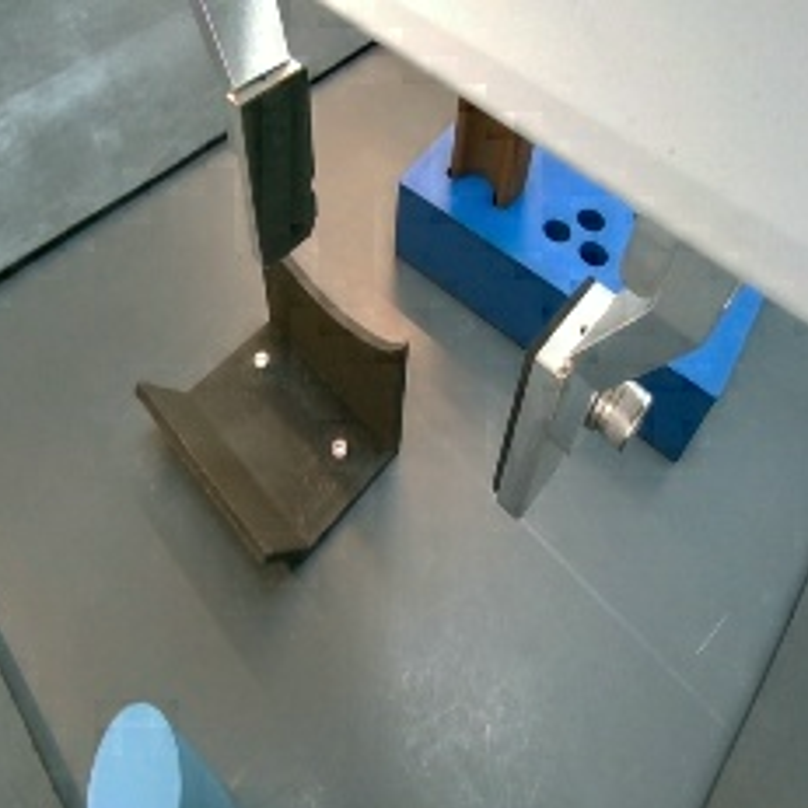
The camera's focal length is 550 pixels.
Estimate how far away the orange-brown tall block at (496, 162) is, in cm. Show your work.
Physical span ≈ 5.1 cm
Edges: (456, 138), (525, 180)
Apparent span = √((525 - 456)² + (180 - 138)²) = 81 px
Distance = focal length × physical span / apparent span = 550 × 5.1 / 81 = 34.6 cm
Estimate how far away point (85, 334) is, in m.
0.389
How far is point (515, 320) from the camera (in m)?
0.376
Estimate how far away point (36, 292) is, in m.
0.407
